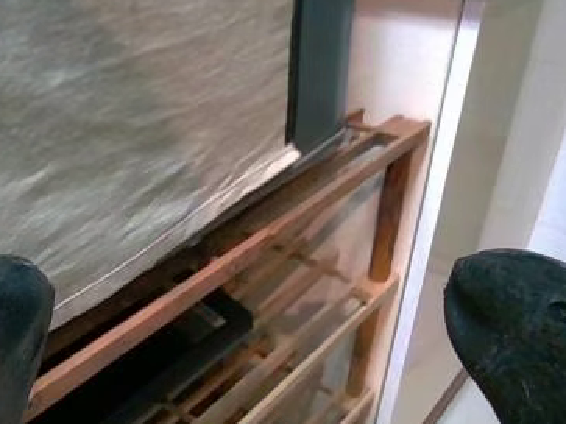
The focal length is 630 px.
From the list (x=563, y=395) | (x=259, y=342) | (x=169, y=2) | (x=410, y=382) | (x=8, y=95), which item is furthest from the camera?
(x=410, y=382)

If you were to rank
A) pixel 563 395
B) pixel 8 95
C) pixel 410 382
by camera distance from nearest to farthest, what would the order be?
pixel 563 395 < pixel 8 95 < pixel 410 382

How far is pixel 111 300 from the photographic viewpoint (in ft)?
1.192

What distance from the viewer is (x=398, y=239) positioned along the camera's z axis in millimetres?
716

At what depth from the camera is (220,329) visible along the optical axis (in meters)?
0.597

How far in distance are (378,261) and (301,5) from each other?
38.8 cm

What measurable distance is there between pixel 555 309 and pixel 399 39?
567mm

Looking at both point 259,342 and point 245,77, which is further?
point 259,342

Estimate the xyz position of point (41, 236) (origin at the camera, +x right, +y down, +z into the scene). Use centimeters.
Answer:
(-11.1, 1.1, 27.4)

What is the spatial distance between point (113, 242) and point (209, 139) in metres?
0.088

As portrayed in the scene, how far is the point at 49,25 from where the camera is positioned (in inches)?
9.67

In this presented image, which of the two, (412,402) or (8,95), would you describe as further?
(412,402)

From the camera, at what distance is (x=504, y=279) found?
92mm

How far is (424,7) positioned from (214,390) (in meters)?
0.405

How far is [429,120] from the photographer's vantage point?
63.4 cm

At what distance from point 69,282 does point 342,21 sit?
10.95 inches

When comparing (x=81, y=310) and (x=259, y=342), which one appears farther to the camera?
(x=259, y=342)

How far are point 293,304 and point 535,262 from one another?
634 mm

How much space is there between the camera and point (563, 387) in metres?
0.079

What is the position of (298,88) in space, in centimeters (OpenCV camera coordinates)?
(0.9, -8.5, 43.6)

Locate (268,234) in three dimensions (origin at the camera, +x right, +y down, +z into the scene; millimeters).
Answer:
(-12, 16, 447)

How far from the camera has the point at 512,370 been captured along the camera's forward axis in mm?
90

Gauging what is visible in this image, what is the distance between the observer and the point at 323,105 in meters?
0.481
